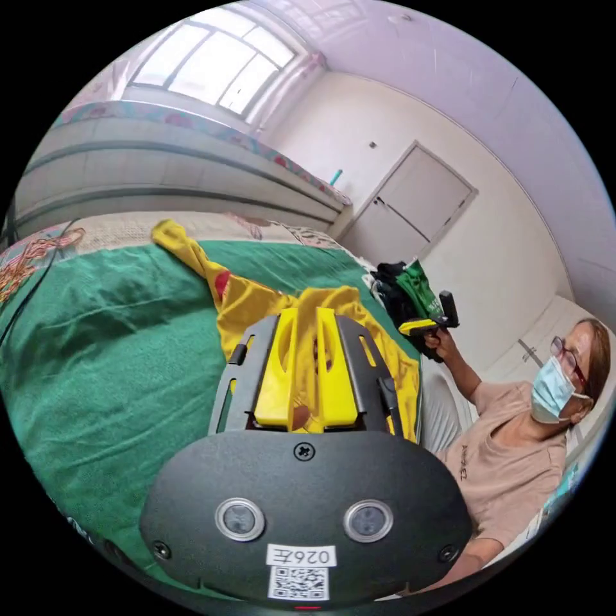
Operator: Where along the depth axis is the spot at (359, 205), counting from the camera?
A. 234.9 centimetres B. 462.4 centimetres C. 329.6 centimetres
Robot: A
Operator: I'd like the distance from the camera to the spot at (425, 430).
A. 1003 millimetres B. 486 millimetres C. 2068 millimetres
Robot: B
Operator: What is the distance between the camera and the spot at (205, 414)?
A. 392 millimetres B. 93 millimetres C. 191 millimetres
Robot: C
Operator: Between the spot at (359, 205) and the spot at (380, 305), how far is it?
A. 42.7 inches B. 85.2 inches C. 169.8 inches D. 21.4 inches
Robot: B
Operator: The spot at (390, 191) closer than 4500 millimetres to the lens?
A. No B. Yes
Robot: B
